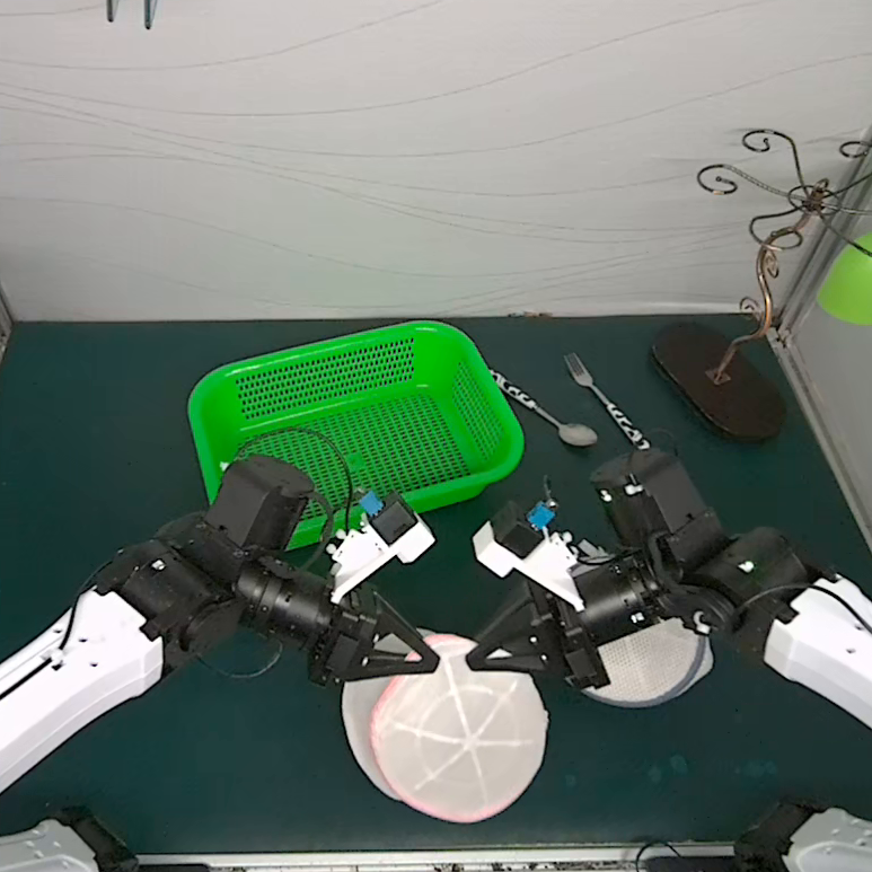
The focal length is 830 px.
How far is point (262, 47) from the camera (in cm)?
95.4
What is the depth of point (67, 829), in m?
0.66
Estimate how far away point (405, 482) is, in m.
1.05
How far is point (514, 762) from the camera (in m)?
0.68
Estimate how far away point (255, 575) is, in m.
0.63
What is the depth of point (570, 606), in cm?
63.0
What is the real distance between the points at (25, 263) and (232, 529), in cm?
75.5
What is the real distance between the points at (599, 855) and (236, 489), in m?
0.53
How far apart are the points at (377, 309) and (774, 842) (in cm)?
83.2
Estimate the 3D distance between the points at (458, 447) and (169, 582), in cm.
59.2
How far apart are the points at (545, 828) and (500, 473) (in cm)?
36.5
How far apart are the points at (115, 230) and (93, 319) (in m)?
0.17
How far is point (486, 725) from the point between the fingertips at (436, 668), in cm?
6.6
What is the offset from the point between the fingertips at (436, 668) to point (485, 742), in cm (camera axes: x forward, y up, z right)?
1.0, -6.4, 4.2
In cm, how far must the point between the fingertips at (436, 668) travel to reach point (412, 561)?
9.9
